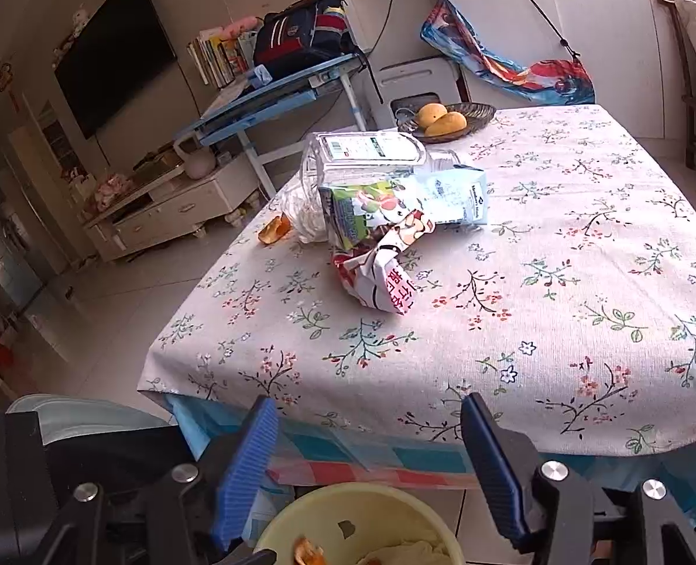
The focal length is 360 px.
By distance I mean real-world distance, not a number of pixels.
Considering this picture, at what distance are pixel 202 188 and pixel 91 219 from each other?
135.2cm

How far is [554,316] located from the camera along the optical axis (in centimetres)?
17.7

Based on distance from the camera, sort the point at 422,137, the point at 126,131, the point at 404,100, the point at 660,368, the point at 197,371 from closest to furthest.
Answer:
the point at 660,368, the point at 197,371, the point at 422,137, the point at 404,100, the point at 126,131

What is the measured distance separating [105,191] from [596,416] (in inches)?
103.07

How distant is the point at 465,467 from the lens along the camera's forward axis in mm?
257

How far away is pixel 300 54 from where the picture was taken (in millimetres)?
1020

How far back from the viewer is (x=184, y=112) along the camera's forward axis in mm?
1797

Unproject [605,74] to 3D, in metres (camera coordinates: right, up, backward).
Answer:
(0.893, 0.778, -0.878)

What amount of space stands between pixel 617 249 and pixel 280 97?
123.9 centimetres

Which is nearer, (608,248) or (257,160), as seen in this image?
(608,248)

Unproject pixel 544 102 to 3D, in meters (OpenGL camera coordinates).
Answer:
(0.658, 0.642, -0.996)

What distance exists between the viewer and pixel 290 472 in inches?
15.49

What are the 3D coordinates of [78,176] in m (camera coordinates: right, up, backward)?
(-2.312, 0.960, -2.345)

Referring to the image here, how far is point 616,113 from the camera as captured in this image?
3.128 feet

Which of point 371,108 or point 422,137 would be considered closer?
point 422,137

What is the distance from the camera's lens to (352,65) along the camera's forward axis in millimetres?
1153

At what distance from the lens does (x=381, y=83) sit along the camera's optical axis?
1.221 m

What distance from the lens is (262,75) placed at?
3.534 ft

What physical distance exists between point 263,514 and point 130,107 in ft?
8.112

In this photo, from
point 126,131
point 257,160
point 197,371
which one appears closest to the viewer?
point 197,371

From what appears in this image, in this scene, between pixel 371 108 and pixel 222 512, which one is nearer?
pixel 222 512

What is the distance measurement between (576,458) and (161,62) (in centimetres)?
228.4

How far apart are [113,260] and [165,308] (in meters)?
1.696
